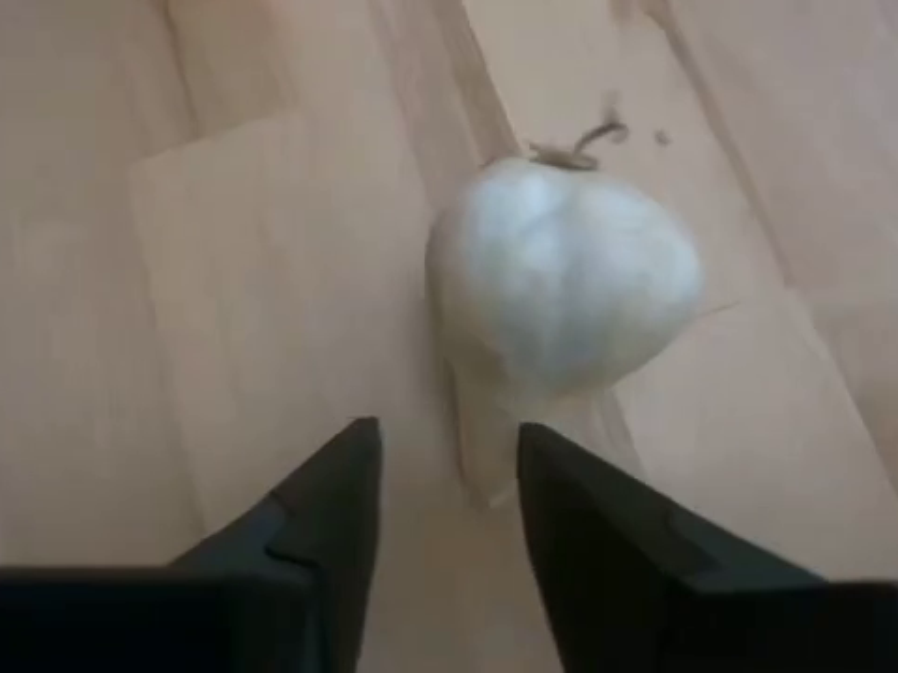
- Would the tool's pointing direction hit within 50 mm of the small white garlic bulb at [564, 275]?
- yes
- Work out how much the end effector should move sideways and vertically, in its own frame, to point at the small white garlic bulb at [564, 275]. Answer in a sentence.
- In the gripper's own frame, pointing the fingers straight at the small white garlic bulb at [564, 275] calls for a shift of 1.7 cm right and 2.9 cm up.
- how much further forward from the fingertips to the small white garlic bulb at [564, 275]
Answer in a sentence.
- In the pointing direction, the distance still to close between the jaws and the small white garlic bulb at [564, 275] is 0.5 cm.
